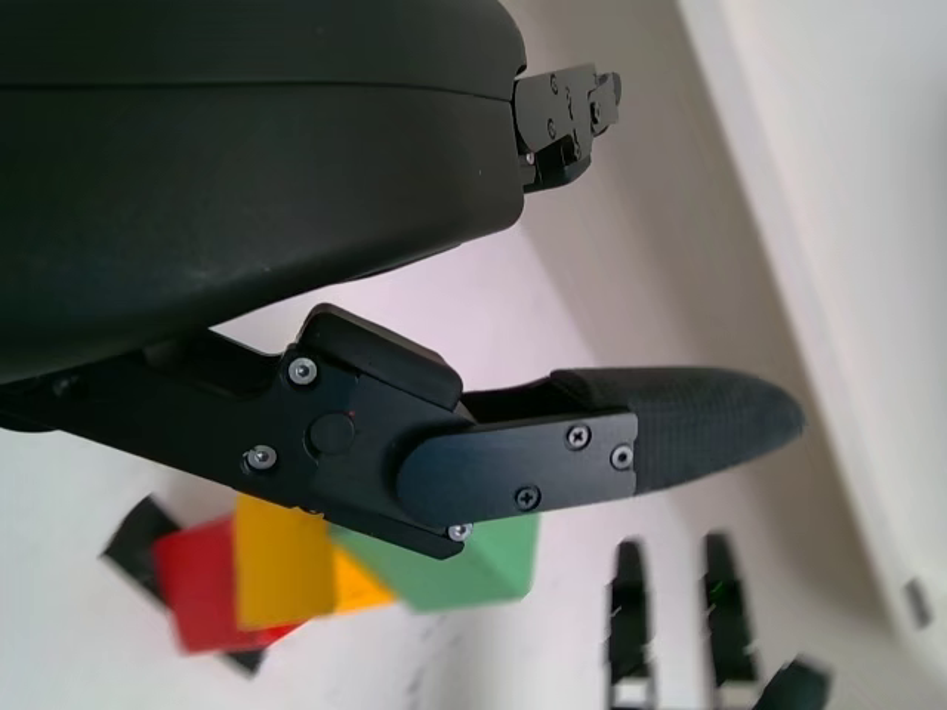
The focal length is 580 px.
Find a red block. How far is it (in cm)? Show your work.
Position in the image: (193, 558)
Edges: (199, 526), (242, 650)
Apparent size = sqrt((242 - 199)**2 + (650 - 526)**2) = 131 px
True size ~ 4.6 cm
Distance from the camera = focal length * true size / apparent size = 580 * 4.6 / 131 = 20.4 cm
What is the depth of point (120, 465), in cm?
21.7
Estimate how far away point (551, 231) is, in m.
0.63
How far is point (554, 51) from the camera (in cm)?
53.5
